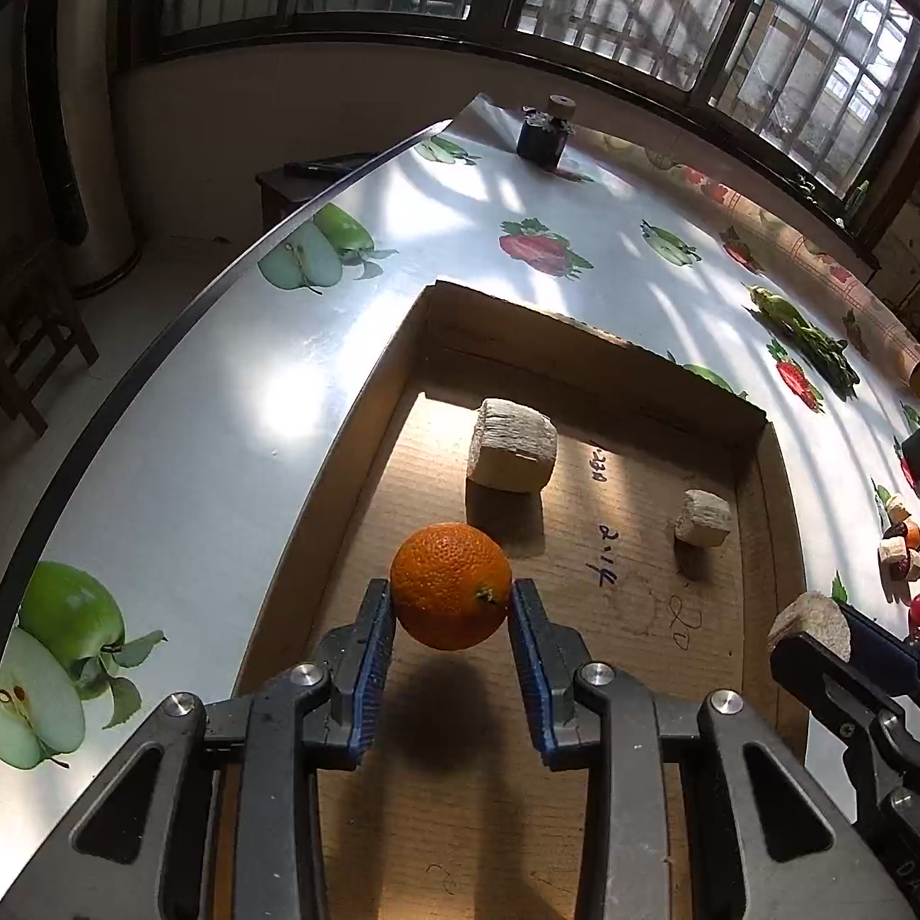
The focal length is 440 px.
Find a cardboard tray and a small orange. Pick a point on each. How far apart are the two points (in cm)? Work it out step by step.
Cardboard tray: at (451, 819), depth ~ 11.4 cm
Small orange: at (451, 579), depth ~ 10.6 cm
Gap across the image ~ 9.1 cm
Depth gap = 11.4 - 10.6 = 0.8 cm
Distance = sqrt(gap across the image**2 + depth gap**2) = sqrt(9.1**2 + 0.8**2) = 9.1 cm
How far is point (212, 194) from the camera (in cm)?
115.6
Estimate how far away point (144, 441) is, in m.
0.141
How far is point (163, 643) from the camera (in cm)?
12.3
